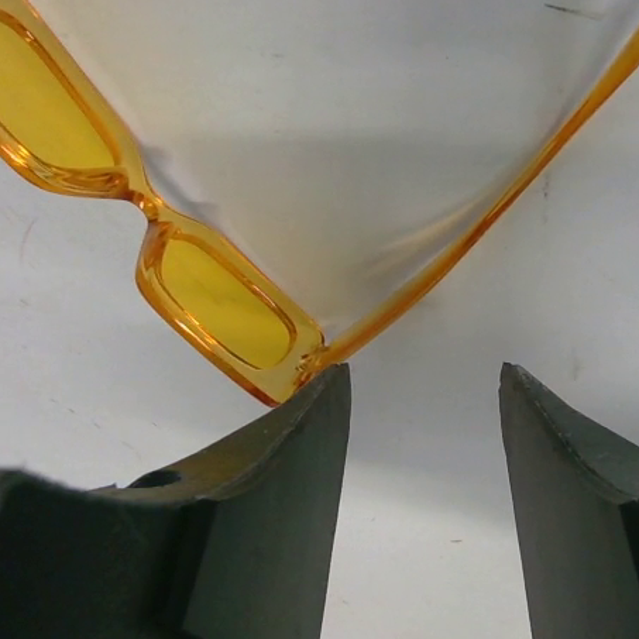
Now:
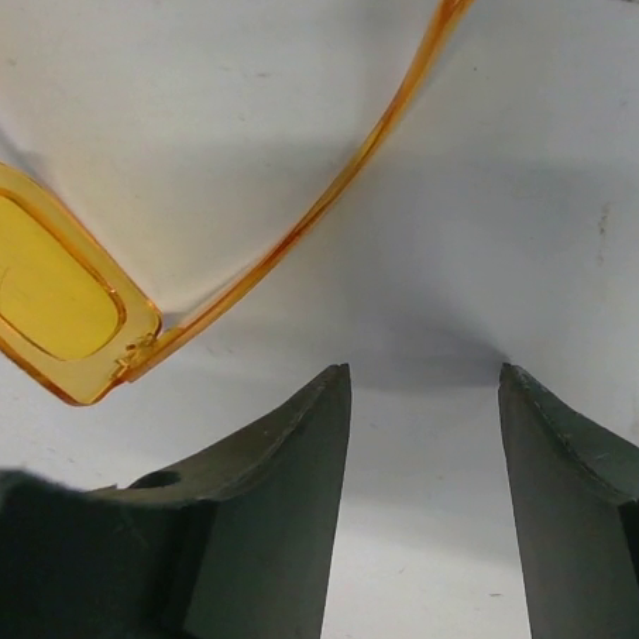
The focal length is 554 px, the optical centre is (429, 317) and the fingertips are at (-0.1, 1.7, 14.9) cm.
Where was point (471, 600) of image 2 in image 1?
[436, 547]
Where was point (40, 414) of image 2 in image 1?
[48, 362]
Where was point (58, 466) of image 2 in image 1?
[59, 420]
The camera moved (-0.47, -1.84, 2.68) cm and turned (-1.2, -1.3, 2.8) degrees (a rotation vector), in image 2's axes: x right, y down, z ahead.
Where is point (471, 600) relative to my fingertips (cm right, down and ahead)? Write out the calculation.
In image 1: (436, 547)
Lens distortion: small
Without the rotation = (436, 547) rotated by (1.2, 1.3, -2.8) degrees = (459, 533)
Parallax in y = 533 − 600 = -67 px
Pixels from centre = 533 − 317 = 216 px
Depth = (focal length × move down − pixels from centre × move ahead) ÷ parallax = (554 × (-1.84) − 216 × 2.68) ÷ (-67) = (-1019.36 − 578.88) ÷ (-67) = -1598.24 ÷ (-67) = 23.9 cm
Right of the camera = (x − centre x) × depth ÷ focal length = (471 − 429) × 23.9 ÷ 554 = 1.8 cm
Down from the camera = (y − centre y) × depth ÷ focal length = (600 − 317) × 23.9 ÷ 554 = 12.2 cm
Offset = (right, down, depth) − fingertips = (1.8, 12.2, 23.9) − (-0.1, 1.7, 14.9) = (1.9, 10.5, 9.0) cm
Between the fingers? no
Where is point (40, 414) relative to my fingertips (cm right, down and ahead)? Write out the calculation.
In image 1: (48, 362)
Lens distortion: small
Without the rotation = (48, 362) rotated by (1.2, 1.3, -2.8) degrees = (69, 368)
Parallax in y = 368 − 414 = -46 px
Pixels from centre = 368 − 317 = 51 px
Depth = (focal length × move down − pixels from centre × move ahead) ÷ parallax = (554 × (-1.84) − 51 × 2.68) ÷ (-46) = (-1019.36 − 136.68) ÷ (-46) = -1156.04 ÷ (-46) = 25.1 cm
Right of the camera ≈ -17.9 cm
Down from the camera ≈ 4.5 cm
Offset = (right, down, depth) − fingertips = (-17.9, 4.5, 25.1) − (-0.1, 1.7, 14.9) = (-17.8, 2.8, 10.2) cm
Between the fingers? no
